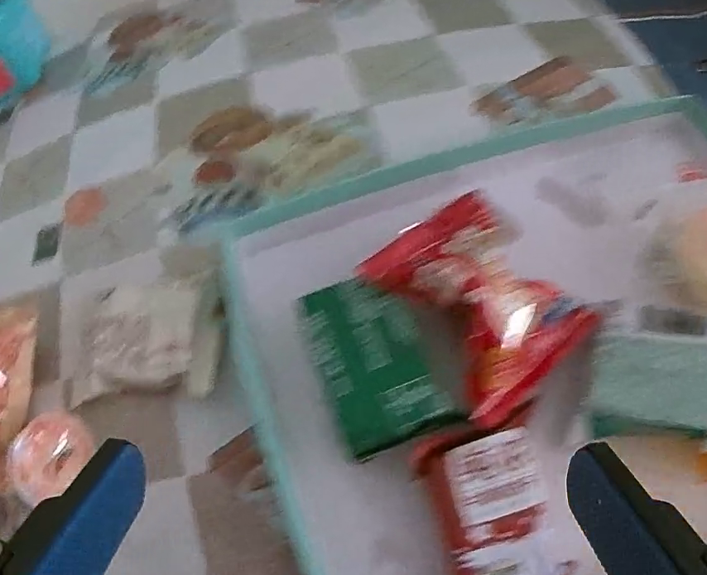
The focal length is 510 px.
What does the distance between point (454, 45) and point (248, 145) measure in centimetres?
15.6

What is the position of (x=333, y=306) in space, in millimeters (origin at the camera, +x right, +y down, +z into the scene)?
(-8, 8, 212)

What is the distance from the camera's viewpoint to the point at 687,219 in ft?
0.665

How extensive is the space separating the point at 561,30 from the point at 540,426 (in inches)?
11.22

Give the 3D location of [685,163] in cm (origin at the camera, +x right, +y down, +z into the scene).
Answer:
(20.5, -7.7, 26.0)

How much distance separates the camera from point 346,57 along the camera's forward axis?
0.319m

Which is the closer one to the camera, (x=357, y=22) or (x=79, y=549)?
(x=79, y=549)

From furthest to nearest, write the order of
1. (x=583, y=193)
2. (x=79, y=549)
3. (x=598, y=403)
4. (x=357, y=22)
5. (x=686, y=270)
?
(x=357, y=22), (x=583, y=193), (x=686, y=270), (x=598, y=403), (x=79, y=549)

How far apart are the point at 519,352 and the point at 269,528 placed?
12.9 cm

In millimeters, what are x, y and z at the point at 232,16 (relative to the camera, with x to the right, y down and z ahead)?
(-95, -214, 353)

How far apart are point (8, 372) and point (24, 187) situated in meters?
0.157

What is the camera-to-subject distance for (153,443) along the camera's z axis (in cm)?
22.0

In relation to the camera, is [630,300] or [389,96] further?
[389,96]

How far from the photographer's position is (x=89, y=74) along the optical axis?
34.5cm

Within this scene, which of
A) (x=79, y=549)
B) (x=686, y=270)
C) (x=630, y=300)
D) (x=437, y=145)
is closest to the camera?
(x=79, y=549)

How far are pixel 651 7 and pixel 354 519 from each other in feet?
1.470

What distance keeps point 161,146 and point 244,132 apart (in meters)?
0.056

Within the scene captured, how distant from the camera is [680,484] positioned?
0.618ft

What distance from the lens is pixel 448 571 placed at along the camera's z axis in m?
0.186

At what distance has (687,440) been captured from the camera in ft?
0.636

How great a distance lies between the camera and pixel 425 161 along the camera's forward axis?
0.242 meters

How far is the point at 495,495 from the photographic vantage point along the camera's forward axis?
0.572 ft

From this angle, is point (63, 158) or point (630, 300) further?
point (63, 158)
